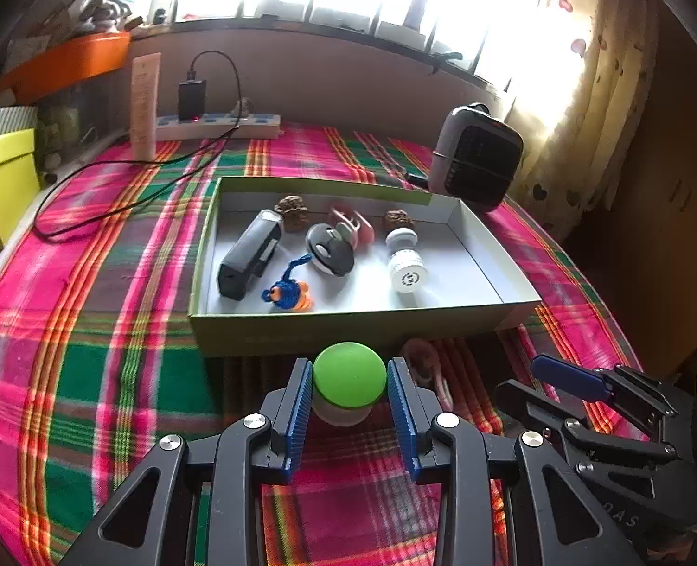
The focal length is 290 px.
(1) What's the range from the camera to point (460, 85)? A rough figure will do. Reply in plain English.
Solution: Depth: 54 centimetres.
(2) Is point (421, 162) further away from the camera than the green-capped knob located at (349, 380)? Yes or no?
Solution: yes
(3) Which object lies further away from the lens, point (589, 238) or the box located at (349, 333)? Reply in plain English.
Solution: Point (589, 238) sits farther back.
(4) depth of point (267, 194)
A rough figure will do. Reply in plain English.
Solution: 23 centimetres or so.
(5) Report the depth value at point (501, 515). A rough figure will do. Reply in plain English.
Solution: Point (501, 515) sits about 10 centimetres away.
